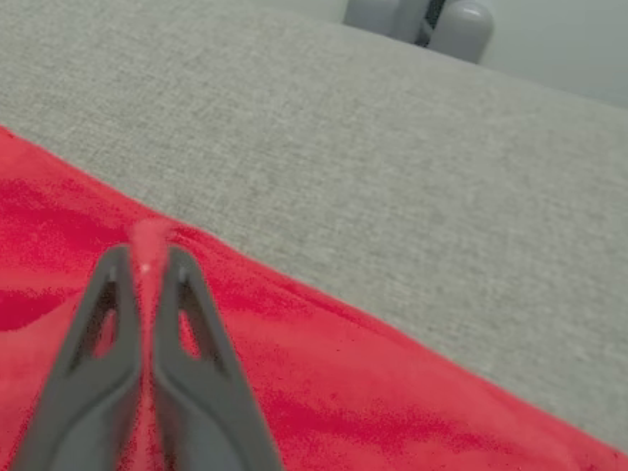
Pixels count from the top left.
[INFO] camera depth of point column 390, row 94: 26.8 centimetres
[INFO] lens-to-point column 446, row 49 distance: 57.5 centimetres
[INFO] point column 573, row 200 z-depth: 23.9 centimetres
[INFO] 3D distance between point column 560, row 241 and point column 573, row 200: 2.2 centimetres
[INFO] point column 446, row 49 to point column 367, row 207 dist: 39.4 centimetres
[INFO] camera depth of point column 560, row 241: 22.3 centimetres
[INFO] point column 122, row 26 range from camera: 26.5 centimetres
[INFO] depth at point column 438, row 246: 21.0 centimetres
